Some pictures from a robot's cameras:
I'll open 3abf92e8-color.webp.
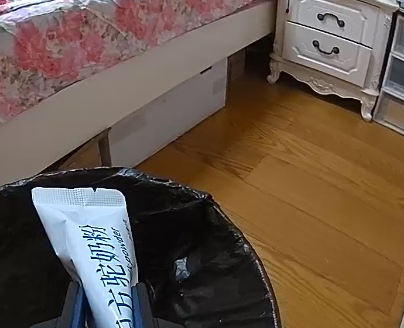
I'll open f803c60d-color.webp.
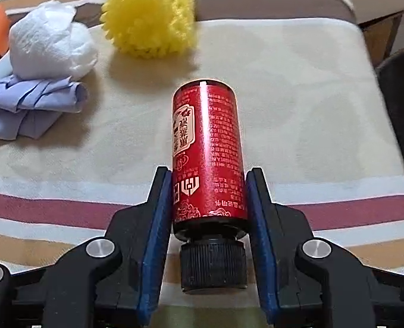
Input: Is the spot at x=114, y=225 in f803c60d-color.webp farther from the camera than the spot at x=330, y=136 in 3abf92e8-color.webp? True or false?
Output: False
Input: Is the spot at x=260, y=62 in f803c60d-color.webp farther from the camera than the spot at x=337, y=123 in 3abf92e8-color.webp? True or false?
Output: False
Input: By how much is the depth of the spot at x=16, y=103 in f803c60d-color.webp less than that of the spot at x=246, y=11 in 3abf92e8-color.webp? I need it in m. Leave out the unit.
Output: 1.18
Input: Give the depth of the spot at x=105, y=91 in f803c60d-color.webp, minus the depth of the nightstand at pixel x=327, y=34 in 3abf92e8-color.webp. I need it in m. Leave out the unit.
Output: -1.26
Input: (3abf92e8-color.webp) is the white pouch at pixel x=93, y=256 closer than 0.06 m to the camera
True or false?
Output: False
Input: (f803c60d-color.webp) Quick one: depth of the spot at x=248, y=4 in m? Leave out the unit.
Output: 0.22
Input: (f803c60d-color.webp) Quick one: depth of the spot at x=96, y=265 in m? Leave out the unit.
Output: 0.08
